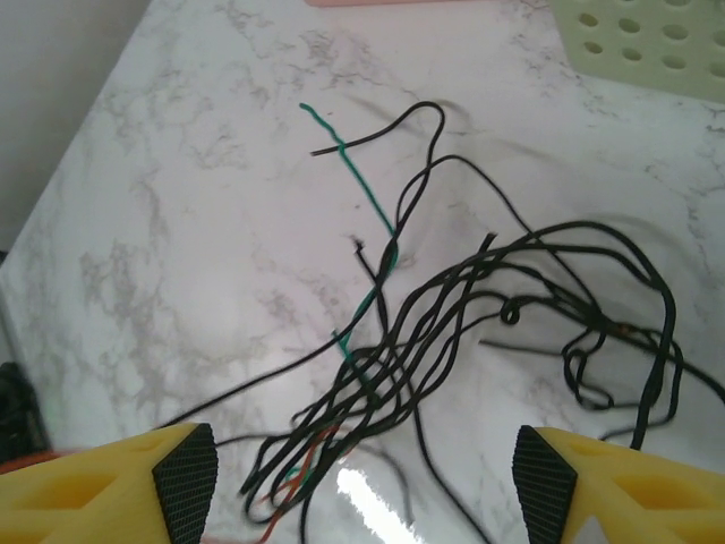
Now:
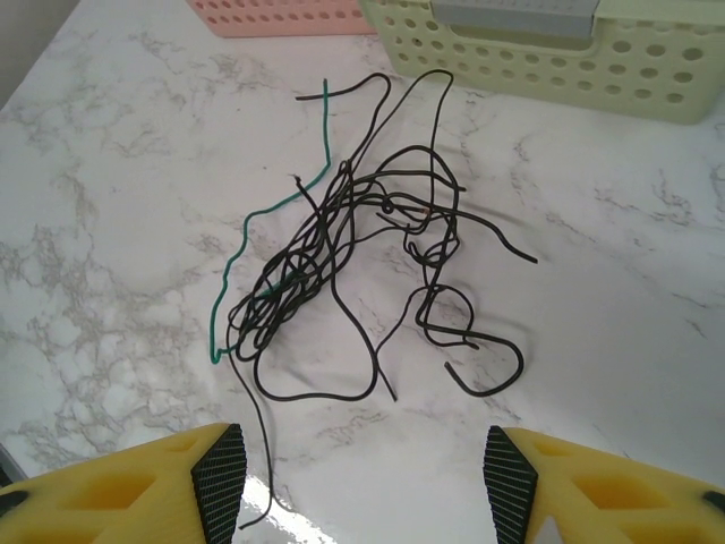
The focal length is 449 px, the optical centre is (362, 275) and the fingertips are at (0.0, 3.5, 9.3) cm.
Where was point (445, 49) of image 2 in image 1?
[690, 38]
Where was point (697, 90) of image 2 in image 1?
out of view
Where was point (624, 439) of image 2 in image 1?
out of view
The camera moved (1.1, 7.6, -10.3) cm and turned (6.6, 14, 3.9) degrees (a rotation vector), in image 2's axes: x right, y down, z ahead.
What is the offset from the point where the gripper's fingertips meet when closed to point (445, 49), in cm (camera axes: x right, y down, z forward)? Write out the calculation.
Match in image 1: (690, 38)
Lens distortion: small
With the camera's turn undone = (690, 38) rotated by (-6.6, -14, -3.9) degrees = (522, 110)
Disparity in x = 522 - 445 = 77 px
Pixels from centre = 522 - 362 = 160 px
Depth = (focal length × move right - pixels from centre × move ahead) / disparity = (449 × 1.1 - 160 × (-10.3)) / 77 = (493.9 - (-1648)) / 77 = 2141.9 / 77 = 27.8 cm
Right of the camera ≈ 5.2 cm
Down from the camera ≈ -14.2 cm
From the fingertips = (right, down, depth) - fingertips = (5.2, -14.2, 27.8) - (0.0, 3.5, 9.3) = (5.2, -17.7, 18.5) cm
Between the fingers? no
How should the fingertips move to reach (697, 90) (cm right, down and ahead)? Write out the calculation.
Match in image 1: out of view, so can't triangulate
Estimated depth ≈ 21.6 cm
Right of the camera ≈ 16.3 cm
Down from the camera ≈ -9.0 cm
From the fingertips = (right, down, depth) - fingertips = (16.3, -9.0, 21.6) - (0.0, 3.5, 9.3) = (16.3, -12.5, 12.3) cm
Between the fingers? no
